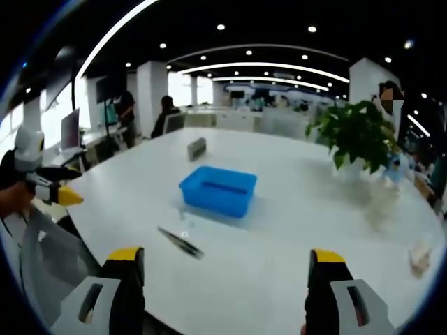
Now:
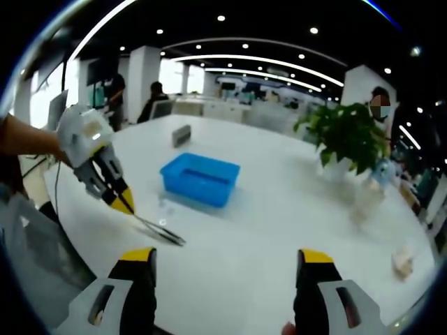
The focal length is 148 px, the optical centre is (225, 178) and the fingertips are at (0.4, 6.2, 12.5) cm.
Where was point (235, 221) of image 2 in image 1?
[255, 230]
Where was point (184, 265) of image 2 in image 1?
[204, 275]
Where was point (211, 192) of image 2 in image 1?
[230, 204]
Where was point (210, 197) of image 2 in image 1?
[230, 208]
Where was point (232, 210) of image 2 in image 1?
[252, 219]
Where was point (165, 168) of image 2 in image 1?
[183, 182]
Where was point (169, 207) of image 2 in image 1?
[190, 220]
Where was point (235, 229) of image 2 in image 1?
[255, 238]
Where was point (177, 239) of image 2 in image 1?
[198, 250]
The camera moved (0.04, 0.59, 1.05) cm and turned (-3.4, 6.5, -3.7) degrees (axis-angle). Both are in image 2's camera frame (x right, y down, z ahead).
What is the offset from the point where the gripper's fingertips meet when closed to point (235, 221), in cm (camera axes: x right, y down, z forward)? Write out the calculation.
Match in image 1: (255, 230)
Lens distortion: small
Without the rotation = (255, 230) rotated by (3.4, -6.5, 3.7) degrees = (234, 221)
Shift in x = 234 - 235 = -1 px, too small to triangulate
Depth ~ 29.2 cm
Right of the camera ~ 2.1 cm
Down from the camera ~ 8.9 cm
From the fingertips = (right, down, depth) - fingertips = (2.1, 8.9, 29.2) - (0.4, 6.2, 12.5) = (1.7, 2.7, 16.7) cm
Between the fingers? no
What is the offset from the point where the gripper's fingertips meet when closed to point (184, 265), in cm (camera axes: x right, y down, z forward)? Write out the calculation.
Match in image 1: (204, 275)
Lens distortion: too large to triangulate
Depth ~ 19.7 cm
Right of the camera ~ -6.5 cm
Down from the camera ~ 13.8 cm
From the fingertips = (right, down, depth) - fingertips = (-6.5, 13.8, 19.7) - (0.4, 6.2, 12.5) = (-6.9, 7.6, 7.2) cm
Between the fingers? no
